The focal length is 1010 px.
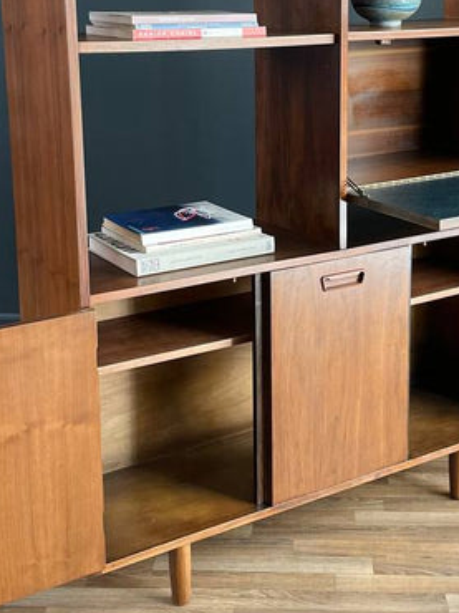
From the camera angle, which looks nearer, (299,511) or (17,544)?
(17,544)

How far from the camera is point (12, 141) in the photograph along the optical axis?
2.13 meters

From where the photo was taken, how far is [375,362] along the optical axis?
89.0 inches

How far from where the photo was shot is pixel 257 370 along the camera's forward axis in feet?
6.97

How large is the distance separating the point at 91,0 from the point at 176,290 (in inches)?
54.2

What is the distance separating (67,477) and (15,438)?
0.47ft

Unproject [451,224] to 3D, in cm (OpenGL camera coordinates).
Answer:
(45, 17, -203)

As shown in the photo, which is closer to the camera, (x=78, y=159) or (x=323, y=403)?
(x=78, y=159)

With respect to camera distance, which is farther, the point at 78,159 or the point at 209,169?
the point at 209,169

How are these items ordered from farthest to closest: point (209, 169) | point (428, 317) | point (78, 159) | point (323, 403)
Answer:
point (209, 169) → point (428, 317) → point (323, 403) → point (78, 159)

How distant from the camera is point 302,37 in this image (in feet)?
6.70

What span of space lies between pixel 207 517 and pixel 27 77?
3.25 ft

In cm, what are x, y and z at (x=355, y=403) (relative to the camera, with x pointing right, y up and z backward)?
(28, -21, -226)

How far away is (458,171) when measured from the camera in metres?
2.46

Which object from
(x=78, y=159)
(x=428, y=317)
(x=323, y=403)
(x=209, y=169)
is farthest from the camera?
(x=209, y=169)

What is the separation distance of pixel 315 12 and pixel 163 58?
1.25 metres

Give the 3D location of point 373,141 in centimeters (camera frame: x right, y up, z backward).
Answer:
(38, 43, -262)

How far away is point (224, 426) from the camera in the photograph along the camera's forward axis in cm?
257

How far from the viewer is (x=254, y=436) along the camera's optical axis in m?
2.21

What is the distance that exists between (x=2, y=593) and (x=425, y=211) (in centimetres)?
109

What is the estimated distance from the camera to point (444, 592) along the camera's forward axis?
7.37 ft

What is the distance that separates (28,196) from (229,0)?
1453 mm

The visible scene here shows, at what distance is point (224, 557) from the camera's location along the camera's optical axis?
2397 millimetres
